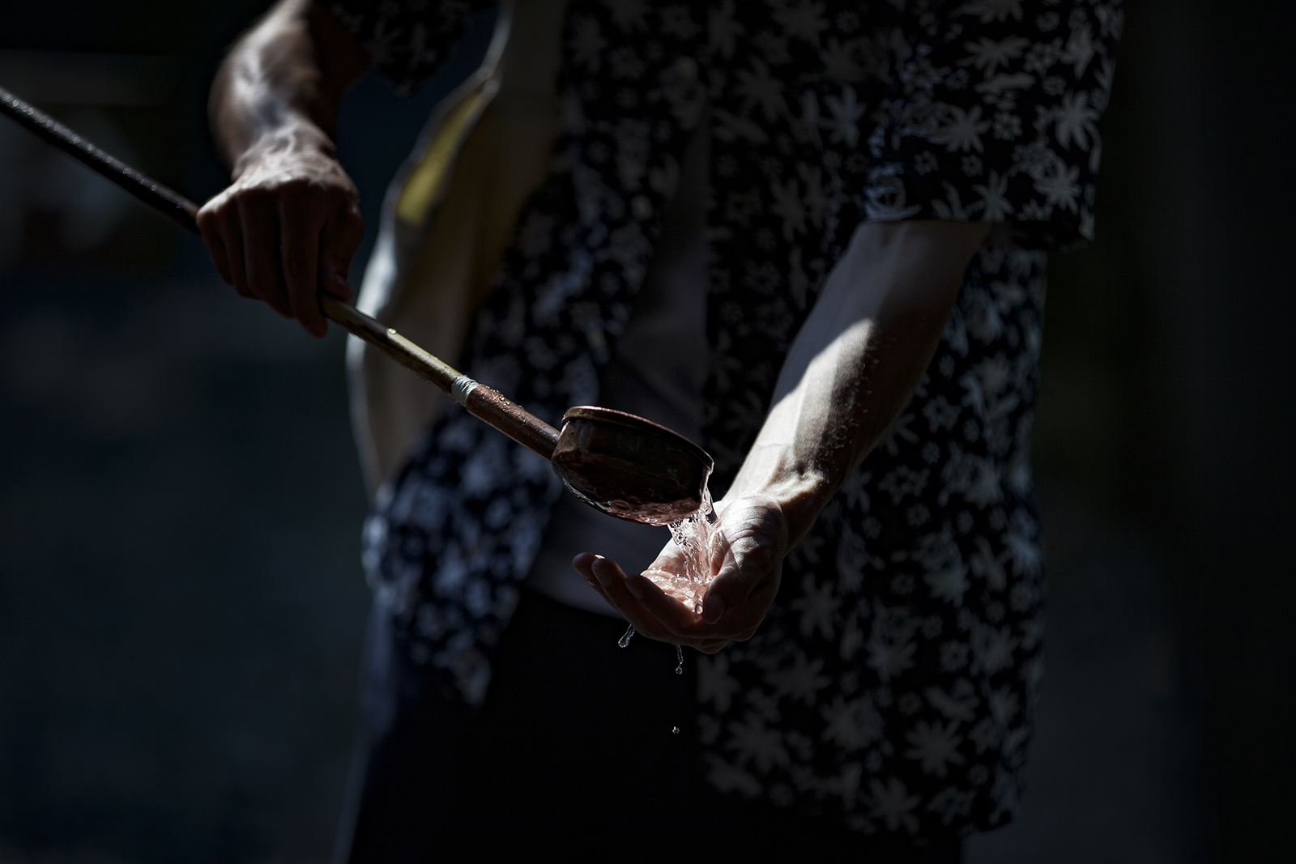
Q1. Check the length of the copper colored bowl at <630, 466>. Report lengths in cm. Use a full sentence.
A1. The real-world length of the copper colored bowl at <630, 466> comes to approximately 9.5 cm.

